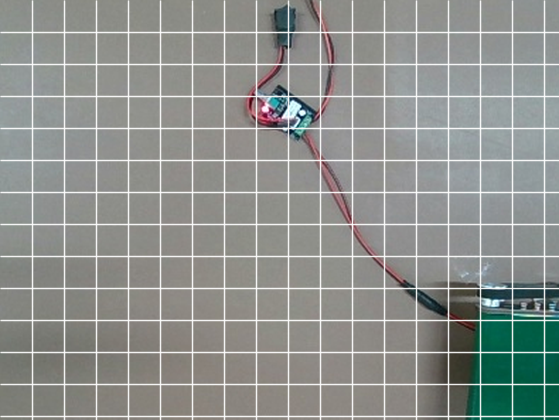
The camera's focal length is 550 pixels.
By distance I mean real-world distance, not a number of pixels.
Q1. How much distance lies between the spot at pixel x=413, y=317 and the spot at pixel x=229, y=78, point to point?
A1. Around 32.1cm.

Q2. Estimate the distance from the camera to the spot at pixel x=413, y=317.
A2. Around 59.7cm.

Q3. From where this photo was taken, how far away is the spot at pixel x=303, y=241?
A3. Around 58.7cm.

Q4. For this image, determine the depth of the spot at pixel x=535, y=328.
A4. Around 53.5cm.

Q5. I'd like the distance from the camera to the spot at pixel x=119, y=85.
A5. Around 56.9cm.

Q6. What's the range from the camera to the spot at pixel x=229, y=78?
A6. Around 57.5cm.

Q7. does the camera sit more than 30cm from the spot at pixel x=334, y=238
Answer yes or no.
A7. Yes.

